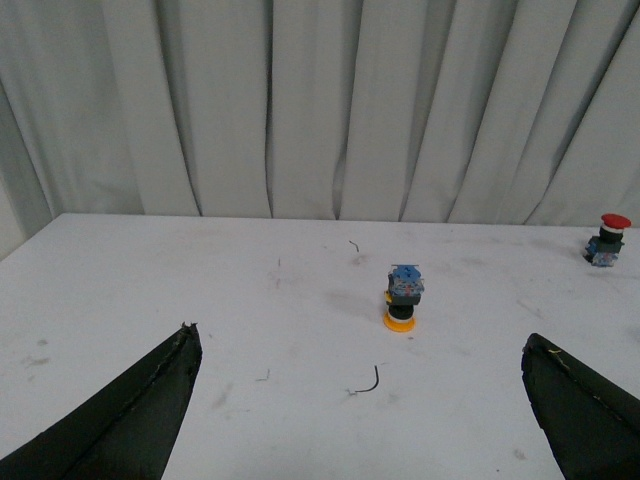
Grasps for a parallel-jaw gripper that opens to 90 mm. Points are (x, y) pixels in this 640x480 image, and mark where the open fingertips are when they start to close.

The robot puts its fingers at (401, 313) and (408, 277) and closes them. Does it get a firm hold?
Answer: Yes

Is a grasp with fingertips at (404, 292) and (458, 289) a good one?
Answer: No

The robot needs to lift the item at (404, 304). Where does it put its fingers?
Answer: [[380, 294], [426, 297]]

